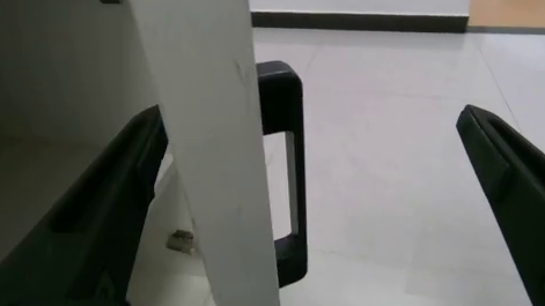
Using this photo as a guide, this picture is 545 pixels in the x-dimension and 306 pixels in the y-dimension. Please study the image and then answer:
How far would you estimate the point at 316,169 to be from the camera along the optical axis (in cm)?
97.2

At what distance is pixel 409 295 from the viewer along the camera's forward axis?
26.42 inches

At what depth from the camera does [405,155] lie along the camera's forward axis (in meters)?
1.01

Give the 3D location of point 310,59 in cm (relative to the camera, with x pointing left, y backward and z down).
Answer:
(-15.1, -149.4, -37.4)

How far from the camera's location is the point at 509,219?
0.09 m

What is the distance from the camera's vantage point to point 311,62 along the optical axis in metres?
1.48

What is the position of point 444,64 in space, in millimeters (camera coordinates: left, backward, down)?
(-695, -1488, -361)

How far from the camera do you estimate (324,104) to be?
4.101 feet

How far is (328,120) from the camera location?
1183mm

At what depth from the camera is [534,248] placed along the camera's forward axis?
83 millimetres

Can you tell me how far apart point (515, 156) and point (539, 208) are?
0.056ft

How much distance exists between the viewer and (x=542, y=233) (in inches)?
3.10

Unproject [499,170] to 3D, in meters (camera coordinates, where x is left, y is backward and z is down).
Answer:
(-0.057, -0.093, 0.004)
